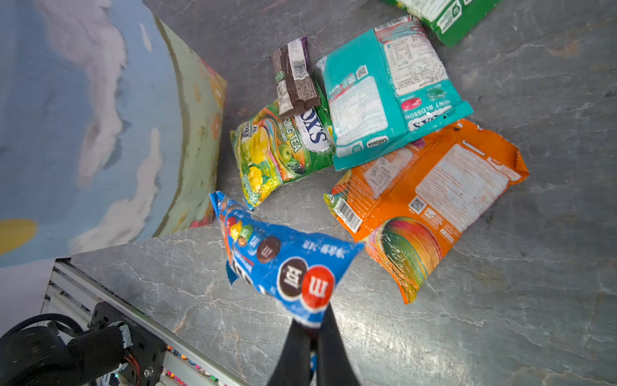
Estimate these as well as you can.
[request] Identify whichever of point x=178, y=215 and point x=419, y=195 lies farther from the camera.
[reply] point x=178, y=215
[request] farther from camera: point x=527, y=231 than point x=114, y=256?
[reply] no
[request] Point x=458, y=269: more than 300 millimeters from the lens or not?
[reply] no
[request] Is point x=191, y=78 less than 130 millimeters away from where the picture was taken?
[reply] no
[request] Where along the depth axis is point x=277, y=217, counting from the camera?
[reply] 293 millimeters
[request] how far between point x=114, y=256 and point x=458, y=269
[reply] 573 millimeters
